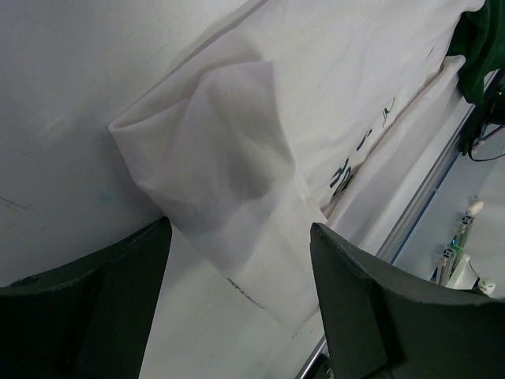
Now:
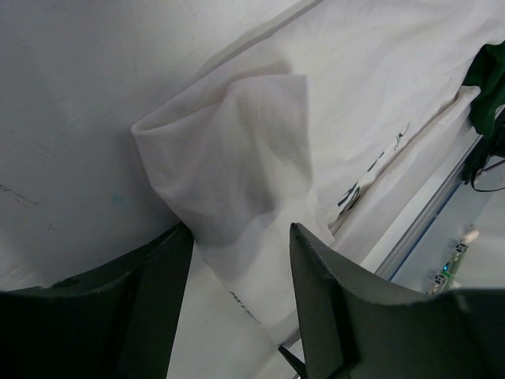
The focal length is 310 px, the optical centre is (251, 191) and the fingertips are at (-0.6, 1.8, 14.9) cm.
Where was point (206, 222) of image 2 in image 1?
[190, 211]
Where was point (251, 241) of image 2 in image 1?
[241, 226]
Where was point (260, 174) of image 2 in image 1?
[241, 161]
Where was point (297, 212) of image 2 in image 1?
[285, 196]
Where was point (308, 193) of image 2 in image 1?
[293, 176]
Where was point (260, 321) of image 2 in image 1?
[263, 306]
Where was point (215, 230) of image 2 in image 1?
[200, 218]
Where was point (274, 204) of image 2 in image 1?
[260, 190]
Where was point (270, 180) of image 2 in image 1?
[251, 166]
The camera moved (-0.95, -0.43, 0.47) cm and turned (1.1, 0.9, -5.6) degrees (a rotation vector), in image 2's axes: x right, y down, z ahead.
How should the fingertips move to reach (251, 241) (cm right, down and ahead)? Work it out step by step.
Same point in image 1: (241, 226)
Lens distortion: small
Corrected for the turn = (241, 226) rotated by (-1.1, -0.9, 5.6) degrees = (232, 231)
Parallax in x = 232 - 251 = -19 px
Pixels from centre = 232 - 251 = -19 px
Depth = (focal length · move right - pixels from centre · move ahead) / parallax = (310 · (-0.95) - (-19) · 0.47) / (-19) = (-294.5 - (-8.93)) / (-19) = -285.57 / (-19) = 15.0 cm
Right of the camera = (x - centre x) · depth / focal length = (251 - 251) · 15.0 / 310 = 0.0 cm
Down from the camera = (y - centre y) · depth / focal length = (241 - 191) · 15.0 / 310 = 2.4 cm
Offset = (right, down, depth) - fingertips = (0.0, 2.4, 15.0) - (-0.6, 1.8, 14.9) = (0.6, 0.6, 0.1) cm
Would closing now pinch that exact spot? yes
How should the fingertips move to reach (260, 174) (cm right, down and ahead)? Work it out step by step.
Same point in image 1: (241, 161)
Lens distortion: small
Corrected for the turn = (241, 161) rotated by (-1.1, -0.9, 5.6) degrees = (239, 166)
Parallax in x = 239 - 260 = -21 px
Pixels from centre = 239 - 251 = -12 px
Depth = (focal length · move right - pixels from centre · move ahead) / parallax = (310 · (-0.95) - (-12) · 0.47) / (-21) = (-294.5 - (-5.64)) / (-21) = -288.86 / (-21) = 13.8 cm
Right of the camera = (x - centre x) · depth / focal length = (260 - 251) · 13.8 / 310 = 0.4 cm
Down from the camera = (y - centre y) · depth / focal length = (174 - 191) · 13.8 / 310 = -0.8 cm
Offset = (right, down, depth) - fingertips = (0.4, -0.8, 13.8) - (-0.6, 1.8, 14.9) = (1.0, -2.6, -1.1) cm
Would closing now pinch that exact spot? no
